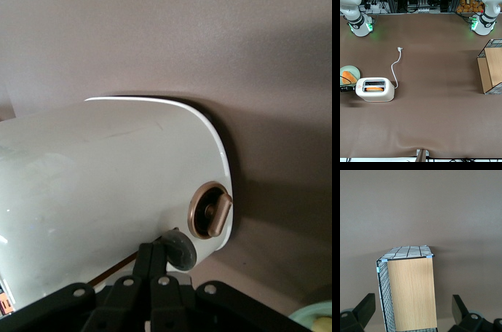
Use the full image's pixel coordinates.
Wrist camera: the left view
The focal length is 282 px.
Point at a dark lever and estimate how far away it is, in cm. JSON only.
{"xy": [178, 249], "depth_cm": 15.7}
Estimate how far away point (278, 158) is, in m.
0.19
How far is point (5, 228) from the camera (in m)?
0.12
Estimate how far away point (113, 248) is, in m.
0.14
